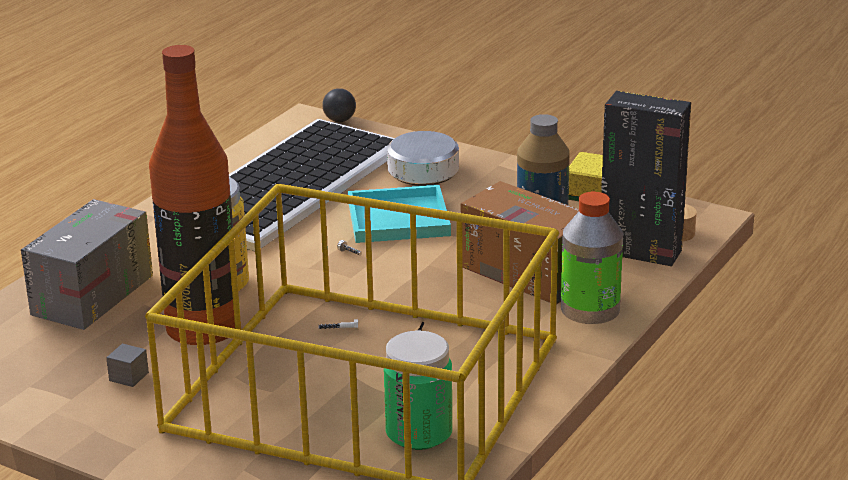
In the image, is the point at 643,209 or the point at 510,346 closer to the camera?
the point at 510,346

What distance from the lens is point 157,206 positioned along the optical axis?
5.455 ft

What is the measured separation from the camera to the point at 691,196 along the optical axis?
12.088 feet

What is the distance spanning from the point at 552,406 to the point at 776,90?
8.878 ft

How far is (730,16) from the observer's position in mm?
4601

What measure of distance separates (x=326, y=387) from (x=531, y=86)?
2.640 metres

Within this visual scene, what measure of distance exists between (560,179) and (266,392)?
17.43 inches

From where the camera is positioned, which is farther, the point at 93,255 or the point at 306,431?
the point at 93,255

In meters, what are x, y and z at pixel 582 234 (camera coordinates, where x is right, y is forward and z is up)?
(0.157, 1.706, 0.005)

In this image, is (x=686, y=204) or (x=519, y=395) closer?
(x=519, y=395)

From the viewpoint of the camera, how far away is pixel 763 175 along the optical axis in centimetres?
376.7

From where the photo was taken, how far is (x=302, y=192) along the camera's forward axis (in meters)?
1.737

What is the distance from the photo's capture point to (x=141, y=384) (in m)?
1.660

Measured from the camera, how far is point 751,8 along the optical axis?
465.0 centimetres

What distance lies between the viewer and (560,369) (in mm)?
1671

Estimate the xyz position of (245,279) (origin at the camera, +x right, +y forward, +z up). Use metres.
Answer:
(-0.188, 1.811, -0.042)

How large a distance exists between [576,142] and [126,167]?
102.0 cm
